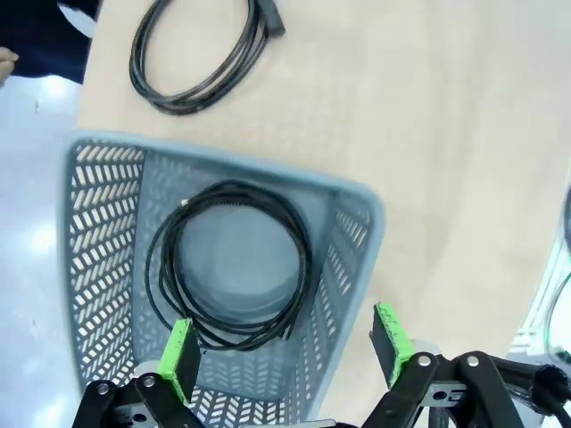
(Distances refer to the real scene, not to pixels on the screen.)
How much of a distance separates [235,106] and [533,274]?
414 mm

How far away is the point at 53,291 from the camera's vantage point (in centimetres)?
118.0

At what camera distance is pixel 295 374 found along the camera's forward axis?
329 millimetres

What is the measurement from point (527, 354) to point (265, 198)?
681 mm

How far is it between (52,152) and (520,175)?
4.755 ft

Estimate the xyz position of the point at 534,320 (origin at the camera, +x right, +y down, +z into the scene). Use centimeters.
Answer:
(52.3, 21.5, 50.9)

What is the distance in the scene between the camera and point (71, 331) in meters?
0.23

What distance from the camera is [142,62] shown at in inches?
11.05

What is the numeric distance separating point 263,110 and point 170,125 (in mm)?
95

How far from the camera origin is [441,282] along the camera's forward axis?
1.091ft

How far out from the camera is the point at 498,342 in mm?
352

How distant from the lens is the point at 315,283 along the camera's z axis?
32.9cm

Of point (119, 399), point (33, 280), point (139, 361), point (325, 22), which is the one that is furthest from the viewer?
point (33, 280)

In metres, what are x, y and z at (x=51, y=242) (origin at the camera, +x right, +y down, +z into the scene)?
(-1.007, 0.103, 1.132)

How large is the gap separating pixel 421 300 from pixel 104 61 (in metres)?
0.44

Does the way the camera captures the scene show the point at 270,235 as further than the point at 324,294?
Yes

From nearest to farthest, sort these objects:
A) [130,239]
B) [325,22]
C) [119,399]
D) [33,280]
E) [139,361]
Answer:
[119,399]
[325,22]
[130,239]
[139,361]
[33,280]

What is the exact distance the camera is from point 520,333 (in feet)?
1.70

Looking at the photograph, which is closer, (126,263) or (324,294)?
(324,294)

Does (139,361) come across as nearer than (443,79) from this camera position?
No

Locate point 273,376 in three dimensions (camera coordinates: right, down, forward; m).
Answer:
(-0.015, 0.191, 0.359)

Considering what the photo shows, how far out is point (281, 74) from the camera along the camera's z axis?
0.942 feet

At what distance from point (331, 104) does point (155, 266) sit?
0.25 meters
